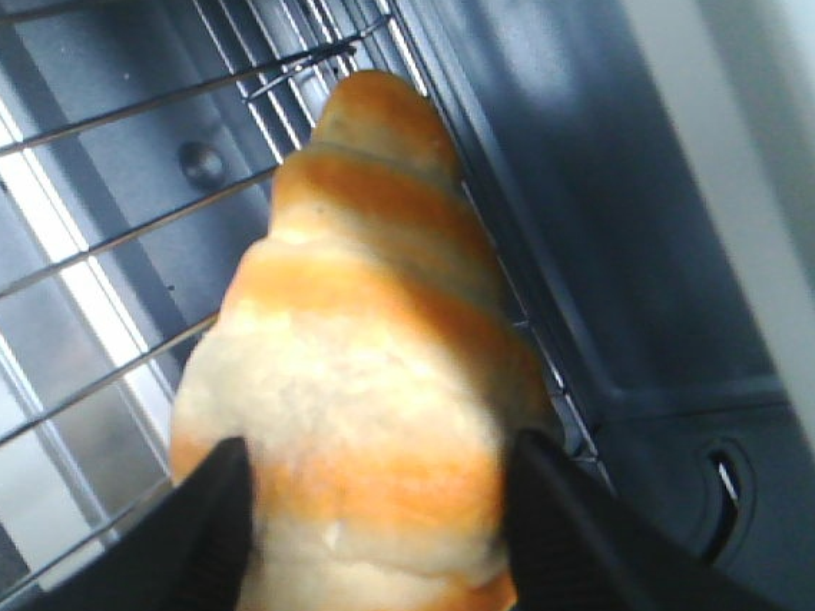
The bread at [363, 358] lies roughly 2.2 cm from the fingertips.
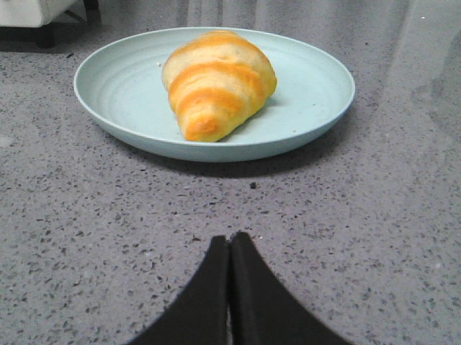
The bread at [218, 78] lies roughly 14.2 cm from the fingertips.
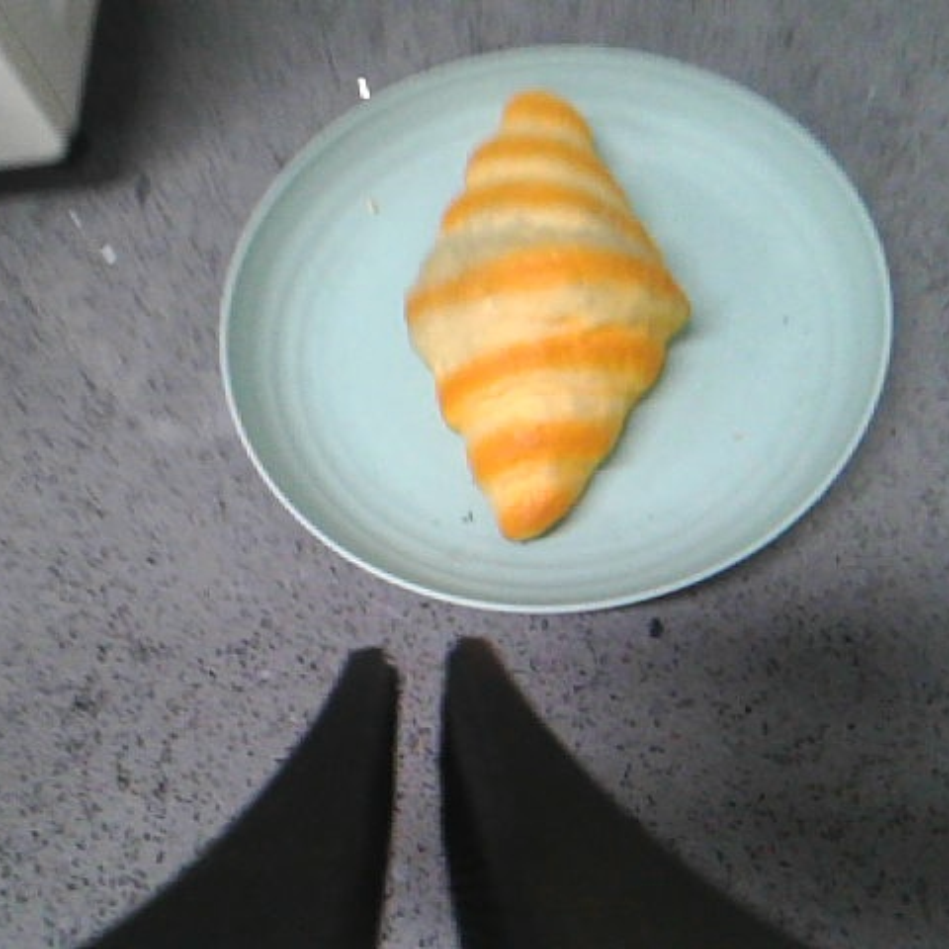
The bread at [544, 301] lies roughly 17.2 cm from the fingertips.
